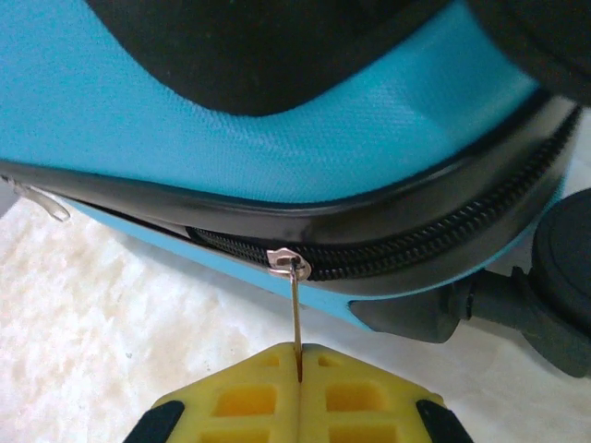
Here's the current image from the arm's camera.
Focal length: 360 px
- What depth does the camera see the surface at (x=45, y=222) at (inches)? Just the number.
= 17.5
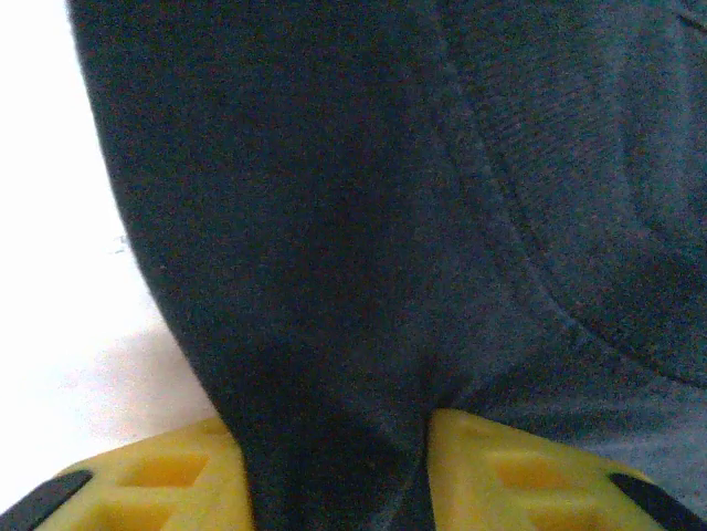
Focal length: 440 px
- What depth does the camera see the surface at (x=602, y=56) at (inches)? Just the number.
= 3.2
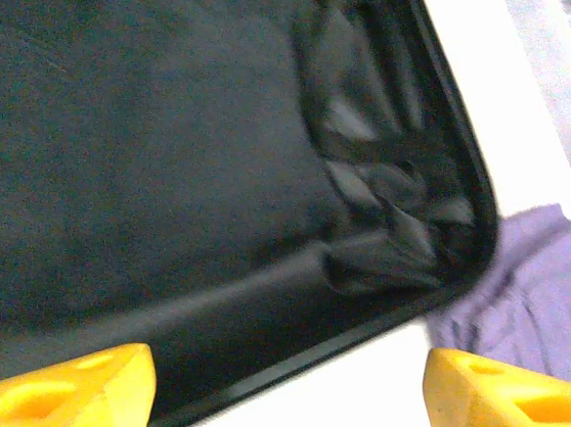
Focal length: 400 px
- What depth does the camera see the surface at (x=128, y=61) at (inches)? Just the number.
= 8.2
